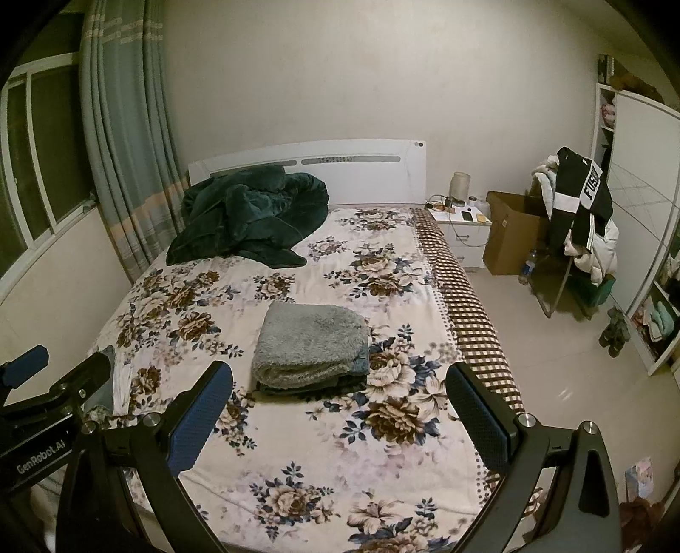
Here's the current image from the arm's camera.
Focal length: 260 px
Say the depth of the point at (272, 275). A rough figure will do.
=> 117cm
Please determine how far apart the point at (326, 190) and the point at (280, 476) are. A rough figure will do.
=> 170cm
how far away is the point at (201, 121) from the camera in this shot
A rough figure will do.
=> 146cm
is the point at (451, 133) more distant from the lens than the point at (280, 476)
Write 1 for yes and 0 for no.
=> 1
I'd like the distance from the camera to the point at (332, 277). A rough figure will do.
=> 115cm
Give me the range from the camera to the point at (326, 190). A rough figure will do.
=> 176cm
